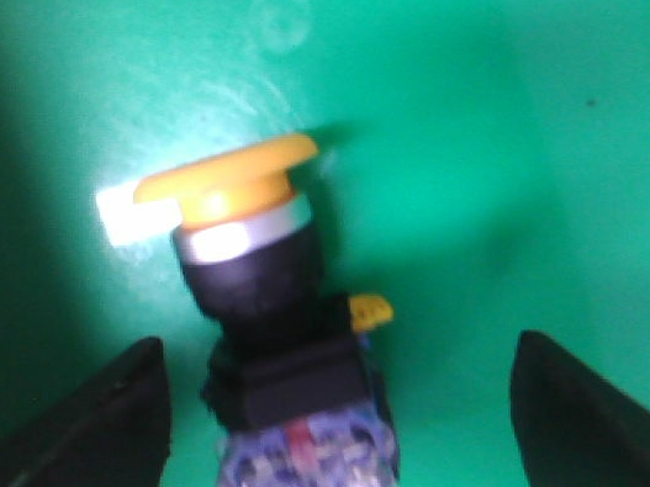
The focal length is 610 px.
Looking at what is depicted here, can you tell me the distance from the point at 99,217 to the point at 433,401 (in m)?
0.09

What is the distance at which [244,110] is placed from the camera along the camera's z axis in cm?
14.3

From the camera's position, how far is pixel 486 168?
147mm

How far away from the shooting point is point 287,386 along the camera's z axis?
0.12 m

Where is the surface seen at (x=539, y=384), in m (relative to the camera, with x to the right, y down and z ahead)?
(0.036, 0.024, 0.103)

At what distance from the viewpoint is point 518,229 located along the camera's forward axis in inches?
5.89

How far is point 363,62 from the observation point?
144mm

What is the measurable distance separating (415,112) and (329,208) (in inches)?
1.23

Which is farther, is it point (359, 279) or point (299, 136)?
point (359, 279)

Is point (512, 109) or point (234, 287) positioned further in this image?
point (512, 109)

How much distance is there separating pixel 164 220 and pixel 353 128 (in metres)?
0.05

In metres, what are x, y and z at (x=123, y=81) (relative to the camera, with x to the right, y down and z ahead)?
(-0.047, -0.037, 0.141)

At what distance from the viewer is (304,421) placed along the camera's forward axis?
123 millimetres

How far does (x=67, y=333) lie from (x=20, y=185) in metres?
0.04

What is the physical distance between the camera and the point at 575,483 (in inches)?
3.60

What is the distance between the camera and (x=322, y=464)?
4.95 inches

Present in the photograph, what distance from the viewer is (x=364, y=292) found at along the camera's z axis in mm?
150

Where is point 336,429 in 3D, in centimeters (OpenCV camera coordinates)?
(0.2, 3.7, 12.4)

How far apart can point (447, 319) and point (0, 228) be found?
10.8 centimetres

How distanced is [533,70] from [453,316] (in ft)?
0.21
